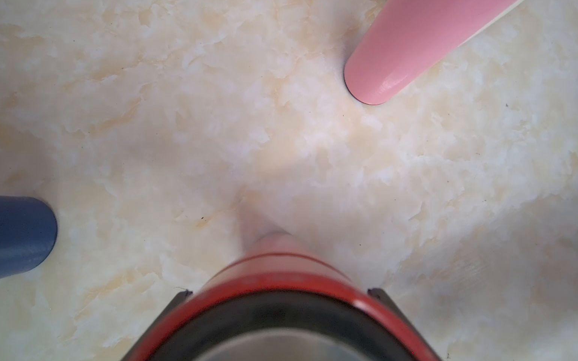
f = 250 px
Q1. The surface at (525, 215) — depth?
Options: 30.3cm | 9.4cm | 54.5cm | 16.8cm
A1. 30.3cm

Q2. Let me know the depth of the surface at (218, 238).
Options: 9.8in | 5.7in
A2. 9.8in

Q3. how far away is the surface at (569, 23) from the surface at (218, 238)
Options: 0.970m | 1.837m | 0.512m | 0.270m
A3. 0.512m

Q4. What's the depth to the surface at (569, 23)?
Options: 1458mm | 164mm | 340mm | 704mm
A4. 340mm

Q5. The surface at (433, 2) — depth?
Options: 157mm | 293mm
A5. 157mm

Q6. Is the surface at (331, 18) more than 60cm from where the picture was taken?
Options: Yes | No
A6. No

